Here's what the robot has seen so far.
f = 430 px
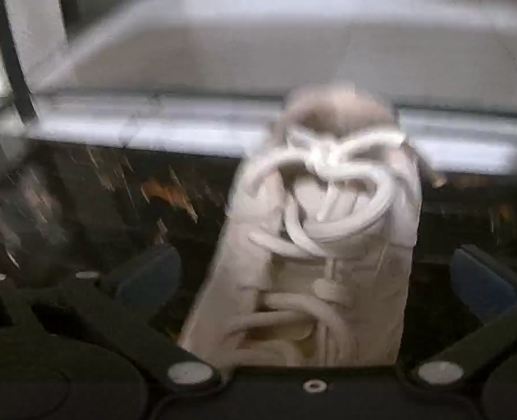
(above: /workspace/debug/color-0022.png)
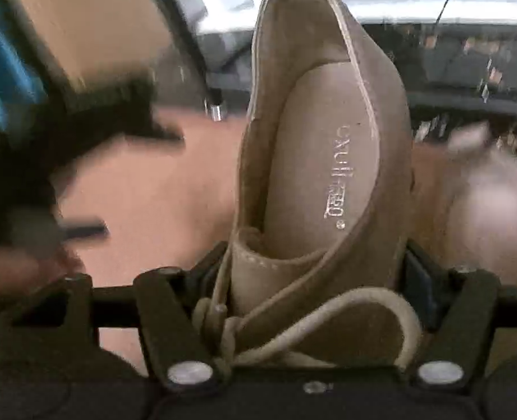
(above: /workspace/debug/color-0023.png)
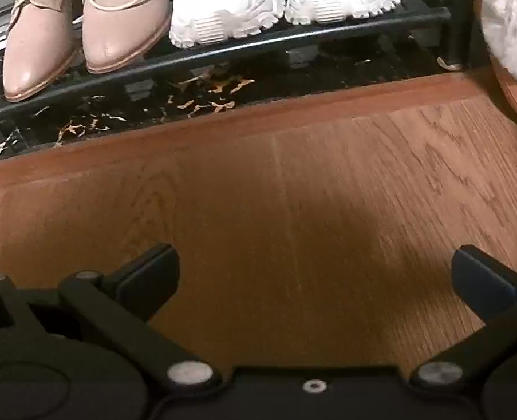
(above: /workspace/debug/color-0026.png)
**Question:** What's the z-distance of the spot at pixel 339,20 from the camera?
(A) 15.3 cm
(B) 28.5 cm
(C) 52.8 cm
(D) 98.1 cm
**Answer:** B

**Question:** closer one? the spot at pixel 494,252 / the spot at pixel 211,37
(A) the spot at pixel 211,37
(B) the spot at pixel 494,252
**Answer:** B

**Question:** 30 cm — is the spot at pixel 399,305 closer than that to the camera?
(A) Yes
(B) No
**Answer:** A

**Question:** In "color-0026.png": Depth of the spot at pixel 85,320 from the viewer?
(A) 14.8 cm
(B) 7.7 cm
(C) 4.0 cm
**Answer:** B

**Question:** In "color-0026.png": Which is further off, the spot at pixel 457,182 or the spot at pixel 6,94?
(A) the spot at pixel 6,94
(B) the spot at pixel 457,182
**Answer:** A

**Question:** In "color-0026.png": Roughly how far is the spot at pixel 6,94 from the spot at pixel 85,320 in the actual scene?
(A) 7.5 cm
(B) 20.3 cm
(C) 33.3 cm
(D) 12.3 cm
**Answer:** C

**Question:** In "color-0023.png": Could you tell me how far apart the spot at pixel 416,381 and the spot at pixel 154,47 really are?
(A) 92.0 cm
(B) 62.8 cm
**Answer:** A

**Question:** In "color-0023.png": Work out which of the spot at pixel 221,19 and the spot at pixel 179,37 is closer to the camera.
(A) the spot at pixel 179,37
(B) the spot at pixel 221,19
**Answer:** A

